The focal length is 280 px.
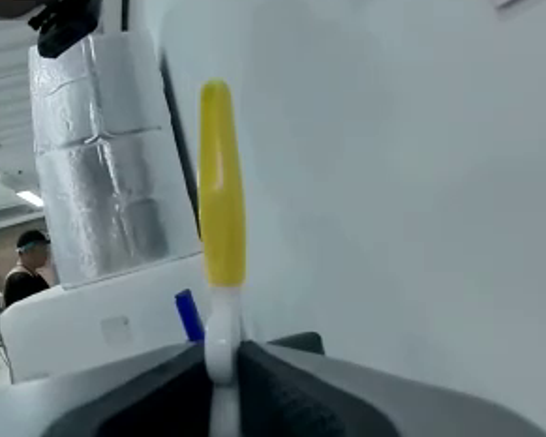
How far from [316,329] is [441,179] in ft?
0.869

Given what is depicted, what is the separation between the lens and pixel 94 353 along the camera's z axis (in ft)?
1.575

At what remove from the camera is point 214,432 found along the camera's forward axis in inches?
3.38

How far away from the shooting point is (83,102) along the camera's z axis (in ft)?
1.932

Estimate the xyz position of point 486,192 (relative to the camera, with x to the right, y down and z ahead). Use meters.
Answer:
(0.143, -0.016, 0.170)

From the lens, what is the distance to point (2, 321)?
408 millimetres

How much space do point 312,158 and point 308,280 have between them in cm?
16.0

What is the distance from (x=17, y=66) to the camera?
4.723 ft

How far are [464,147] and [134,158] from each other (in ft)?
2.182

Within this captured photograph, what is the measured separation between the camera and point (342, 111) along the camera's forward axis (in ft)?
0.862

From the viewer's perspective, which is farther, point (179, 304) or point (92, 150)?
point (92, 150)

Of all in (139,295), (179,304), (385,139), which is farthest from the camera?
(139,295)

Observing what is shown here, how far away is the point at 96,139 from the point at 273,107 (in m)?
0.499

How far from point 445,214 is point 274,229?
10.03 inches

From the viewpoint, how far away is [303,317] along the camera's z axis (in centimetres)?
40.6

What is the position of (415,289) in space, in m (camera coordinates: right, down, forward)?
(0.124, 0.061, 0.235)

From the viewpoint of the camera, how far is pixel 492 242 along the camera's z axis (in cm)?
17.3

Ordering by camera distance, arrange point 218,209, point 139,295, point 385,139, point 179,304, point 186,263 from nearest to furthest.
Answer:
1. point 218,209
2. point 385,139
3. point 179,304
4. point 139,295
5. point 186,263

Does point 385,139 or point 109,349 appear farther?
point 109,349

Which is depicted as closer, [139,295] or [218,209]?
[218,209]

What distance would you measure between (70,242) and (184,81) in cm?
47.4

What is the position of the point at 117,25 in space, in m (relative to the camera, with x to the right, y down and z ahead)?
(-0.942, -1.223, 1.388)

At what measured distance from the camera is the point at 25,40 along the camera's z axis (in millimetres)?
1268
